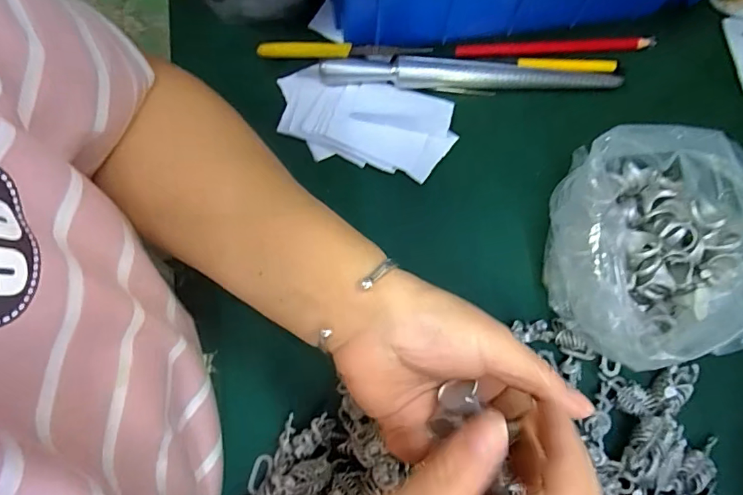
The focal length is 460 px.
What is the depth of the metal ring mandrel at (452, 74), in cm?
36.2
